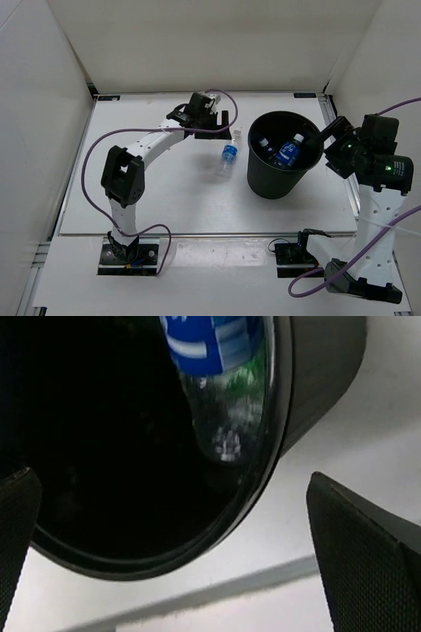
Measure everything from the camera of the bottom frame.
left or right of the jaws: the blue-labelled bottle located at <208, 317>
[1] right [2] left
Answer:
1
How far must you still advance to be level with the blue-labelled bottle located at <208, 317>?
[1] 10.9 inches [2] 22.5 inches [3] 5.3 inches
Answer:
3
